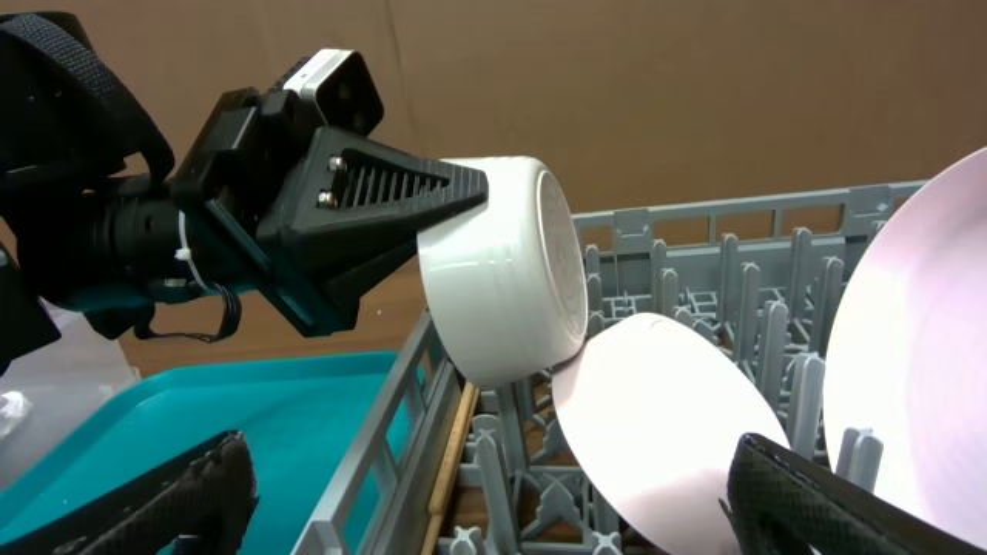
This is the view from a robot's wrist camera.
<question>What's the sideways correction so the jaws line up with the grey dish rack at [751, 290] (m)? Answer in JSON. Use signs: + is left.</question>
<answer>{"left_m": -0.189}</answer>
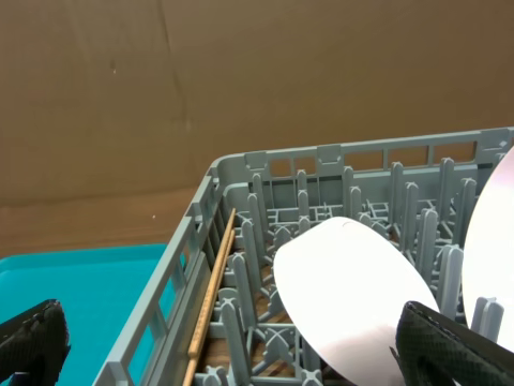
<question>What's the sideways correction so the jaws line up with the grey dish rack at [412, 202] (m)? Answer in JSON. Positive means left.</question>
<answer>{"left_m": -0.186}</answer>
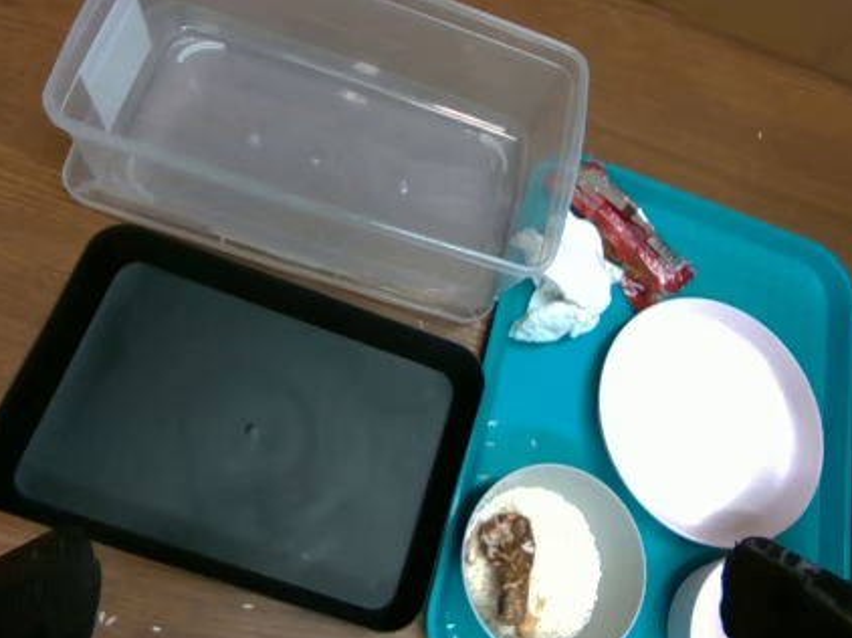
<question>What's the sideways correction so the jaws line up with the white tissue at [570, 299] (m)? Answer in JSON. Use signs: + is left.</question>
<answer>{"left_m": -0.115}</answer>
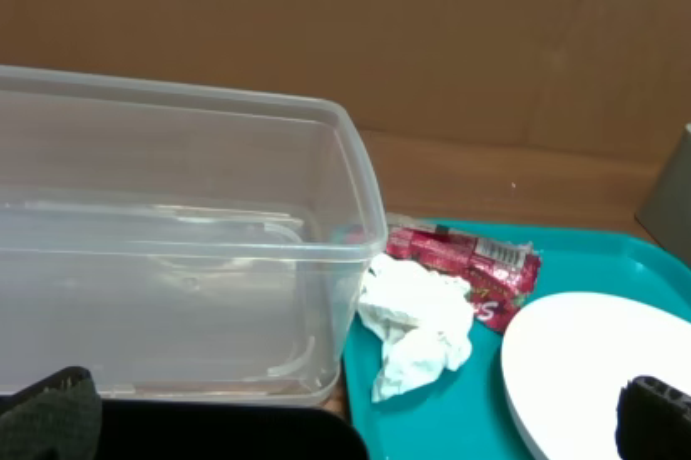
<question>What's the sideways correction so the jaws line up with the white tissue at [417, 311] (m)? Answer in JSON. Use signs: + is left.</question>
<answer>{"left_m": -0.033}</answer>
